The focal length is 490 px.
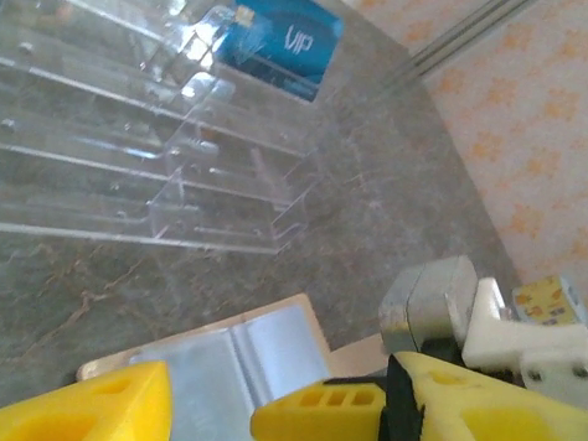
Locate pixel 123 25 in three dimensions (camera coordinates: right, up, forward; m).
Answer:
(-0.078, 0.090, 0.217)

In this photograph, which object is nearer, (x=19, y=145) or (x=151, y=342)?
(x=19, y=145)

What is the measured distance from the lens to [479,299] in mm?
144

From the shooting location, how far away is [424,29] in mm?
842

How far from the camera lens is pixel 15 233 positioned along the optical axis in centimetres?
20.5

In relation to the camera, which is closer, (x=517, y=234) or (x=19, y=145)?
(x=19, y=145)

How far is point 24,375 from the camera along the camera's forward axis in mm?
184

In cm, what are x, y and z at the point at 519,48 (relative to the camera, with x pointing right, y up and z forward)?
(37.3, 28.5, 80.4)

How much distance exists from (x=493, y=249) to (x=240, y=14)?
1.808ft

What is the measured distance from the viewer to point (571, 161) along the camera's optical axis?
737 millimetres

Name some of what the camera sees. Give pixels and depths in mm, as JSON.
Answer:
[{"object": "tray", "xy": [73, 150], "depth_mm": 227}]

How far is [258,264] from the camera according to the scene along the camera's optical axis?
31.2 centimetres

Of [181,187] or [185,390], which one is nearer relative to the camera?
[185,390]

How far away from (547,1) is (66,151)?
826 millimetres

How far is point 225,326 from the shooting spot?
0.867 feet

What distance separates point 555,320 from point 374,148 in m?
0.317

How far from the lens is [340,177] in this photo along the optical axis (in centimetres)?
44.8

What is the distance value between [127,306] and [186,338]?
0.108 feet
